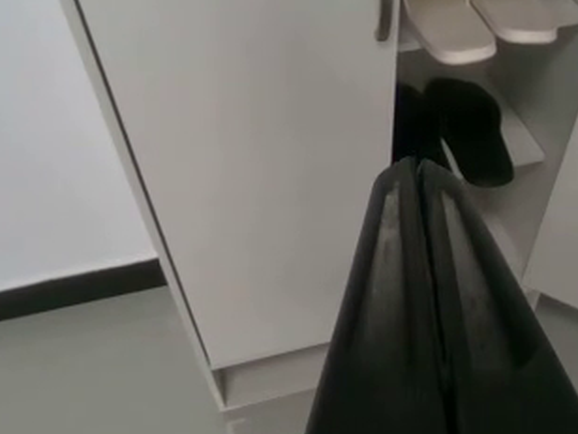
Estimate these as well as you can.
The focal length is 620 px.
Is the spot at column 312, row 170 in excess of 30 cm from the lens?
Yep
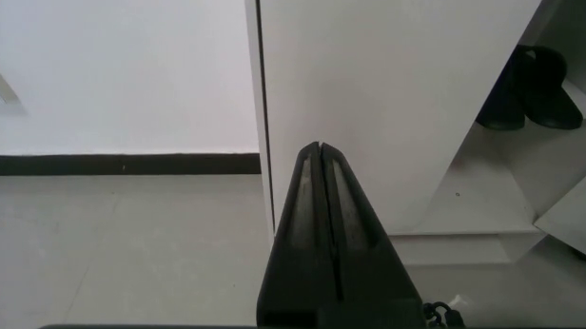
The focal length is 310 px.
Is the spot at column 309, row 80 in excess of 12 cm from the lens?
Yep
